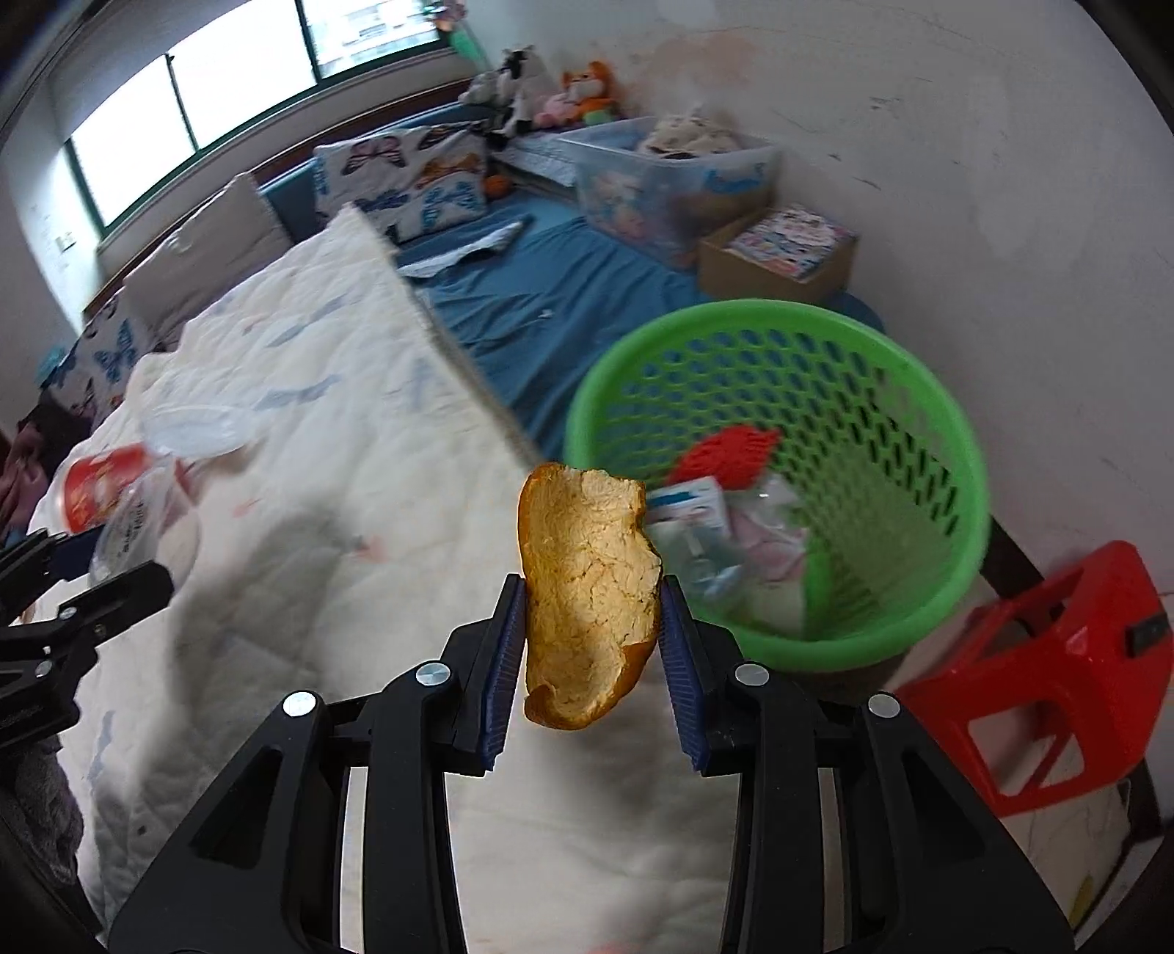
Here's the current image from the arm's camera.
- I need the width of the orange peel. Answer in centimetres. Format: JSON
- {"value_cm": 3.2}
- Which of these two is further from the camera: the green basket, the orange peel? Format: JSON
- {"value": "green basket"}
